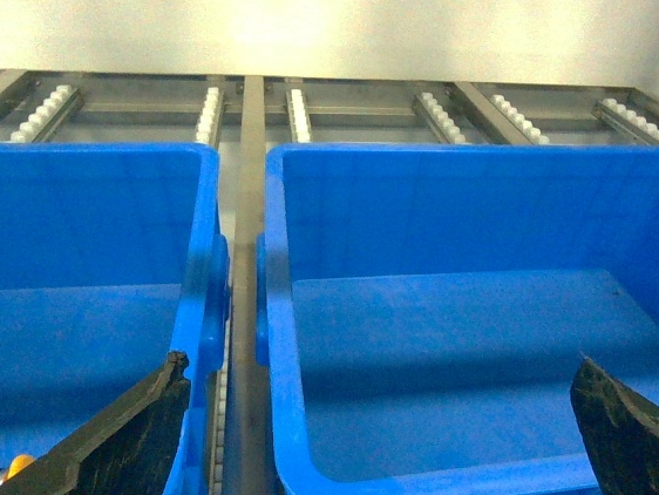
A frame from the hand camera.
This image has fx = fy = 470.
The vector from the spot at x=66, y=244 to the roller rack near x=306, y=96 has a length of 67 centimeters.
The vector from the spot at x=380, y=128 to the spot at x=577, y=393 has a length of 98 centimeters.
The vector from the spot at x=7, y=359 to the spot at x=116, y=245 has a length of 14 centimeters.
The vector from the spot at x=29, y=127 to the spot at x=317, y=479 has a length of 87 centimeters.
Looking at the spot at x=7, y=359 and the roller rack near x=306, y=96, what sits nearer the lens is the spot at x=7, y=359.
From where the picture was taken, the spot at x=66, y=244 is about 45 centimeters away.
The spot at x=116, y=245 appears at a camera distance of 46 centimeters.
